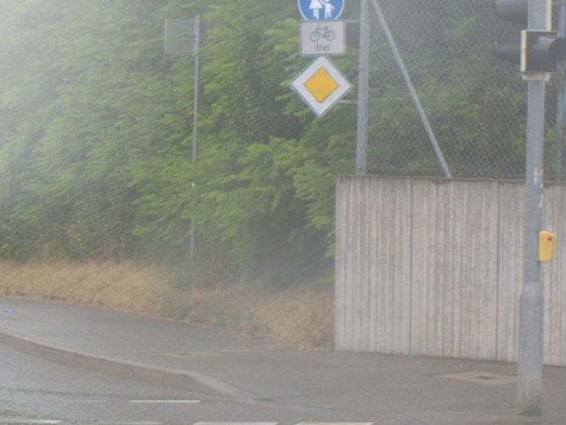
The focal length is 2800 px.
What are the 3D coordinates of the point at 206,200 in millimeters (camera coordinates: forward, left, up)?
(34139, 928, 153)

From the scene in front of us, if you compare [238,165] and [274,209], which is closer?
[274,209]

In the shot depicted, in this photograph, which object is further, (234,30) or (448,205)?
(234,30)

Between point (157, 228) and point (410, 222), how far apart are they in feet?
52.7

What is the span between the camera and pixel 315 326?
88.0 ft

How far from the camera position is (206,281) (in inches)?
1337

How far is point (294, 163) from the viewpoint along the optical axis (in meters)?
29.2

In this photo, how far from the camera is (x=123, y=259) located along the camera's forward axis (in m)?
43.1

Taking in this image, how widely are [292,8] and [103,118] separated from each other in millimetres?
14150

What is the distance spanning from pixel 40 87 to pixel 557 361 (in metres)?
30.9

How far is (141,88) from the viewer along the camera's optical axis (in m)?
41.6

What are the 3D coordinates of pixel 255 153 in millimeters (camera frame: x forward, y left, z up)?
(30309, 296, 634)

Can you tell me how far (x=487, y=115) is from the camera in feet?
84.4

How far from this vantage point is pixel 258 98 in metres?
30.5

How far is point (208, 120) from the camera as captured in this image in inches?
1449

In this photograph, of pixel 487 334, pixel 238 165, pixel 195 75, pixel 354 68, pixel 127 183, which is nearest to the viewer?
pixel 487 334

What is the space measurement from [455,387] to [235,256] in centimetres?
1299

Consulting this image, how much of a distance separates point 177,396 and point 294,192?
28.4 feet

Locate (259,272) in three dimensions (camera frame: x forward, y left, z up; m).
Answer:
(33.21, 0.28, -0.70)

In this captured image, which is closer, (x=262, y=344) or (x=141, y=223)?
(x=262, y=344)

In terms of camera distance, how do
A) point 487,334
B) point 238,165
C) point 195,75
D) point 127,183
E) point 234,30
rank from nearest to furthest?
point 487,334
point 238,165
point 234,30
point 195,75
point 127,183

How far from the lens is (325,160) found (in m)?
27.3

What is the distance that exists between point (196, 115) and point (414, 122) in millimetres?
11938
